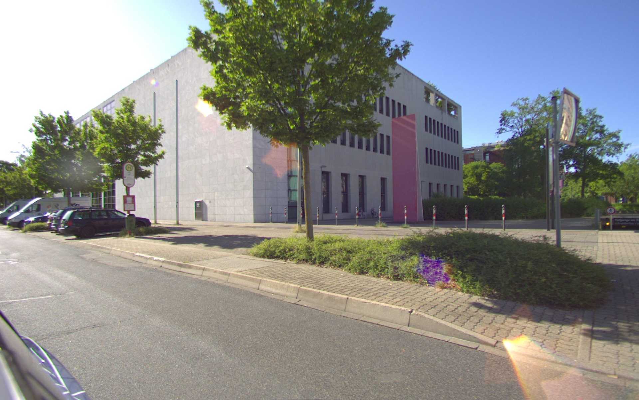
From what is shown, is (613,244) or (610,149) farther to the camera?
(610,149)

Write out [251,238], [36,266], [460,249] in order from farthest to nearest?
1. [251,238]
2. [36,266]
3. [460,249]

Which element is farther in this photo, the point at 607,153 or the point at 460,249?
the point at 607,153

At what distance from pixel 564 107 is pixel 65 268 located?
1159cm

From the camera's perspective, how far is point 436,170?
50.3 metres

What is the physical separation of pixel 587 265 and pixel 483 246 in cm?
144

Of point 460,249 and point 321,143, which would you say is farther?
point 321,143

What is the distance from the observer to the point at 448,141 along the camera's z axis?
54.9m

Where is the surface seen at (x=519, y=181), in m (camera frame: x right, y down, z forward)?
(26.68, -2.20, 43.33)

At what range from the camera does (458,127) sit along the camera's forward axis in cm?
5894

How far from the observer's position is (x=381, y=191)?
39.1 m

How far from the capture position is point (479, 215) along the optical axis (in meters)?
29.9

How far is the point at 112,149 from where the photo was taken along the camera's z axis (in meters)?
16.2

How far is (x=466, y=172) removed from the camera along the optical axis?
73463 mm

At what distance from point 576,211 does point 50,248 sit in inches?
1859

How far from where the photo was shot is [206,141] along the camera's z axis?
92.0 ft

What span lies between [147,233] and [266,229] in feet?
19.8

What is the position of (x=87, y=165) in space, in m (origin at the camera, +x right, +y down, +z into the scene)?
(-16.01, -2.25, 23.36)

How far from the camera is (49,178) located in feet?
77.4

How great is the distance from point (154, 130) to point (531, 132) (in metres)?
46.4

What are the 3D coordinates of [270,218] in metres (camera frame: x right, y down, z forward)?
(-3.35, 1.41, 25.02)

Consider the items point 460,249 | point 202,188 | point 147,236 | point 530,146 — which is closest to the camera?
point 460,249

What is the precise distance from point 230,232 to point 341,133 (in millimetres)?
11497
